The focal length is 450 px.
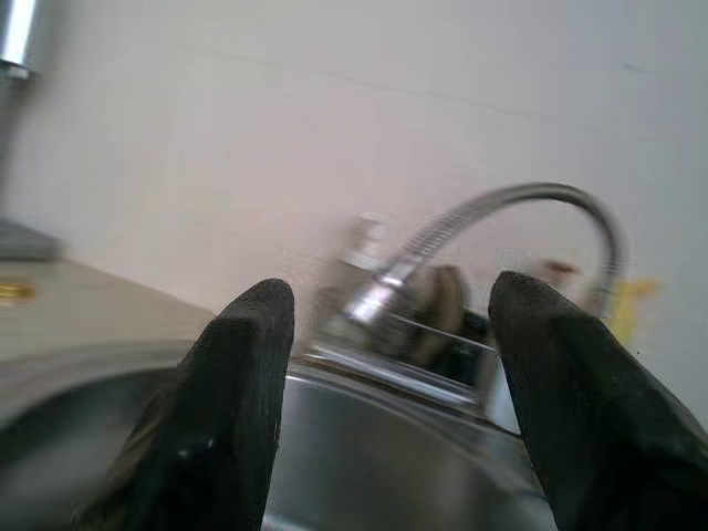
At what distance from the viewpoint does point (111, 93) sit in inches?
31.36

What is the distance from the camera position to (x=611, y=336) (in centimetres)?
7.2

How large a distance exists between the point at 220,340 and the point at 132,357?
0.410 metres

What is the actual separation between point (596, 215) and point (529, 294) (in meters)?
0.357

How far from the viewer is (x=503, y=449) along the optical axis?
1.483ft

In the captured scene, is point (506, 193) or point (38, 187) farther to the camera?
point (38, 187)

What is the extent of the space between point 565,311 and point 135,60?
906 mm

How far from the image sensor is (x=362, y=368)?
51.7 cm

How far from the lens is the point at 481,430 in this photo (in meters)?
0.481

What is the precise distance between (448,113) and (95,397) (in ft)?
1.634

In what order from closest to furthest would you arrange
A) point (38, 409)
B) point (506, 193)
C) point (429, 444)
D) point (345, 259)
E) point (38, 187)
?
point (38, 409) → point (506, 193) → point (429, 444) → point (345, 259) → point (38, 187)

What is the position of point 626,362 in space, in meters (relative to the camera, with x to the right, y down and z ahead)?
(0.039, 0.015, 0.064)

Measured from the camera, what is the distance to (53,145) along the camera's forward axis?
81.3cm

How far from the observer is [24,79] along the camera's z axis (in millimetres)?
751

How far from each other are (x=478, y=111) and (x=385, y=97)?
122 mm

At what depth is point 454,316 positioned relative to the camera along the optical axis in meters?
0.517

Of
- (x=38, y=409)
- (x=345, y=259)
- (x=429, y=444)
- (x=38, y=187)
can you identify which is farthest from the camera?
(x=38, y=187)

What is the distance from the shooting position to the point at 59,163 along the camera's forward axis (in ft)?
2.658

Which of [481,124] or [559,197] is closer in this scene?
[559,197]

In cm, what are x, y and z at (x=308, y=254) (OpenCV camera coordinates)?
(-6.3, -0.7, 61.1)

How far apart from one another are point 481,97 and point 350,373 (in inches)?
15.01

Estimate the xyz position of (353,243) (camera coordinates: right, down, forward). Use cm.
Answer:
(-0.1, -2.1, 58.4)

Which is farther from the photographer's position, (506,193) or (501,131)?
(501,131)
